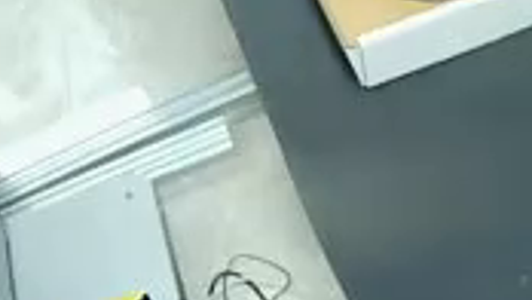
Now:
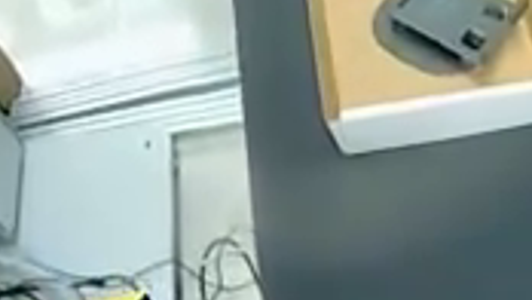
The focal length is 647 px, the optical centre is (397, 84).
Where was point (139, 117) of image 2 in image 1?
[114, 172]
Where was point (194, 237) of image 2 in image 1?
[195, 276]
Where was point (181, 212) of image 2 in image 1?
[177, 254]
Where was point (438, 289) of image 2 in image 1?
[495, 186]
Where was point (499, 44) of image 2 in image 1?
out of view
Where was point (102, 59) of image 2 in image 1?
[64, 125]
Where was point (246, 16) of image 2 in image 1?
out of view
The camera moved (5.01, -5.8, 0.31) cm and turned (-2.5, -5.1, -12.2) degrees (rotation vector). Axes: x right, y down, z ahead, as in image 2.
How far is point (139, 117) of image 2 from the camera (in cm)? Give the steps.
Same point in image 1: (114, 172)
Lens distortion: too large to triangulate
Depth by eye ~ 124.3 cm
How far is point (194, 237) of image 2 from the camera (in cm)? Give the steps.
Same point in image 1: (195, 276)
Lens distortion: too large to triangulate
Depth by eye ~ 111.4 cm
